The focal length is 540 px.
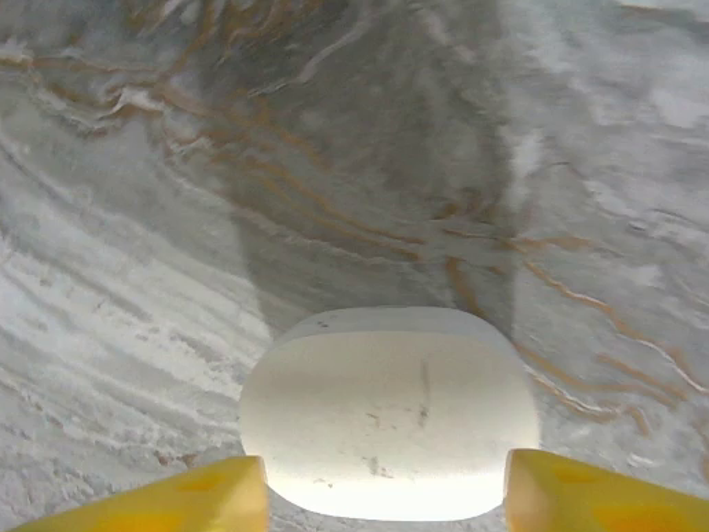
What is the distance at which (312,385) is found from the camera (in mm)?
100

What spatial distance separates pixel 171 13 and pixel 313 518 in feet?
0.413

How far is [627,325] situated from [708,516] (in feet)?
0.181

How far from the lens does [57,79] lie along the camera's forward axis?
12.4cm

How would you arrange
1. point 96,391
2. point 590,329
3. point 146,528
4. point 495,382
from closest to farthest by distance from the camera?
point 146,528
point 495,382
point 590,329
point 96,391

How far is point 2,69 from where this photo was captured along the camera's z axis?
126mm

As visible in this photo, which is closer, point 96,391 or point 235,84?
point 235,84

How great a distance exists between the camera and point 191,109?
4.74 inches

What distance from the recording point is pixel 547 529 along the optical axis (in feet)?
0.235

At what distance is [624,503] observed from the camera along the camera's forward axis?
6.9 cm

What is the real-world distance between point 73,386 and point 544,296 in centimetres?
12.2

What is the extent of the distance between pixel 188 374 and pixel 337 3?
0.306 feet

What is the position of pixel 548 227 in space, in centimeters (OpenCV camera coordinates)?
(4.1, -0.8, 11.2)

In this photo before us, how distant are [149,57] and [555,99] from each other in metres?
0.087

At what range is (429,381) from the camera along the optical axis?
9.5cm

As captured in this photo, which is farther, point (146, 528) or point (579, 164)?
point (579, 164)

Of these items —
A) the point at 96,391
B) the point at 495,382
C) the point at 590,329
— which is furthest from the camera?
the point at 96,391

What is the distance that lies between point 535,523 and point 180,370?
0.093 meters

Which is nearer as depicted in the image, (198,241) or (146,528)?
(146,528)

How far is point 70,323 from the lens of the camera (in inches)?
5.49

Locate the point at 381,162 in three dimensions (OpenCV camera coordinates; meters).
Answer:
(0.006, -0.022, 0.116)

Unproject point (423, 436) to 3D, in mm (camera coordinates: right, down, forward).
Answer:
(13, 31, 97)

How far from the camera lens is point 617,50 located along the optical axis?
0.102m
